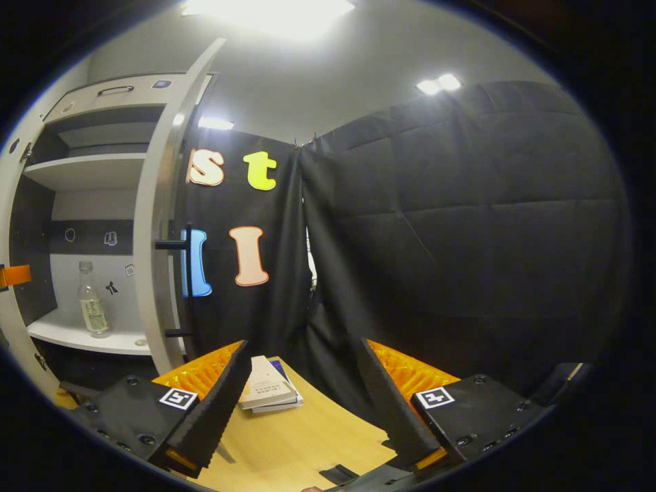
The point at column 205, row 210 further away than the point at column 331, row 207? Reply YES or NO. NO
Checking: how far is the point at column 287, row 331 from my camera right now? Approximately 109.5 cm
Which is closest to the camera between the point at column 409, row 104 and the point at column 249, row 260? The point at column 409, row 104
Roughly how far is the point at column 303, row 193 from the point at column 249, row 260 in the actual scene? Approximately 54.0 cm
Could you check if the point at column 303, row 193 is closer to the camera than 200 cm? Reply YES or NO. YES
